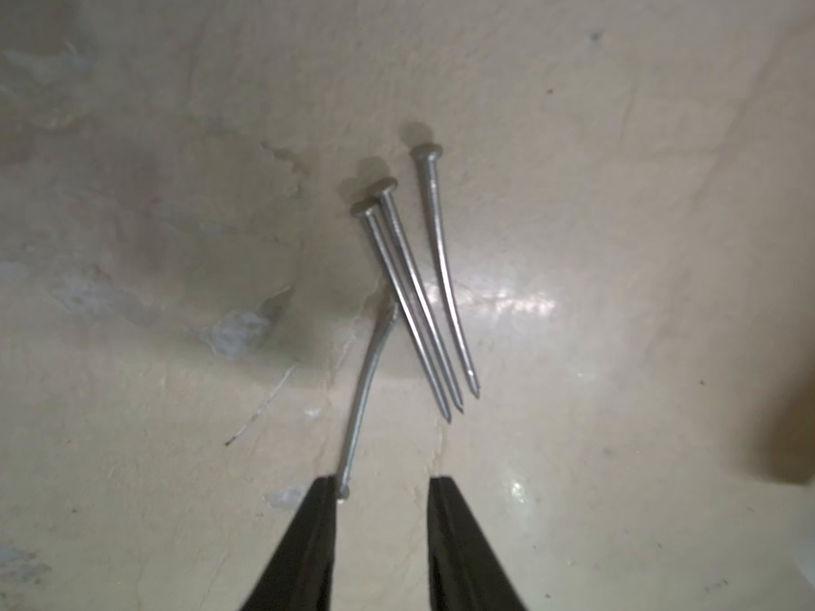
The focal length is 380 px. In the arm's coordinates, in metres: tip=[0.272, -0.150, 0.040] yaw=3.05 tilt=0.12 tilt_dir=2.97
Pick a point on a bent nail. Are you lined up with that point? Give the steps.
Bent nail: pixel (364, 380)
Where the gripper would land: (382, 412)
Offset right in the image ≈ -0.005 m
Offset up in the image ≈ 0.013 m
Image right, in the arm's axes = (cos(yaw), sin(yaw)) = (cos(3.05), sin(3.05)) = (-0.996, 0.091)
Image up, in the arm's axes = (-sin(yaw), cos(yaw)) = (-0.091, -0.996)
Move = offset right * image right + offset up * image up = -0.005 * (-0.996, 0.091) + 0.013 * (-0.091, -0.996) = (0.004, -0.013) m
Goal = tip + move = (0.272, -0.150) + (0.004, -0.013) = (0.276, -0.163) m
Distance to move = sqrt(0.004^2 + (-0.013)^2) = 0.014 m
Lined up (within 0.02 m)? 0.014 < 0.02, so yes
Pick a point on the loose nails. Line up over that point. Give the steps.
Loose nails: pixel (406, 312)
Where the gripper would land: (382, 412)
Offset right in the image ≈ 0.007 m
Offset up in the image ≈ 0.035 m
Image right, in the arm's axes = (cos(yaw), sin(yaw)) = (cos(3.05), sin(3.05)) = (-0.996, 0.091)
Image up, in the arm's axes = (-sin(yaw), cos(yaw)) = (-0.091, -0.996)
Move = offset right * image right + offset up * image up = 0.007 * (-0.996, 0.091) + 0.035 * (-0.091, -0.996) = (-0.010, -0.034) m
Goal = tip + move = (0.272, -0.150) + (-0.010, -0.034) = (0.262, -0.184) m
Distance to move = sqrt((-0.010)^2 + (-0.034)^2) = 0.035 m
Lined up before the move (within 0.02 m)? 0.035 >= 0.02, so no
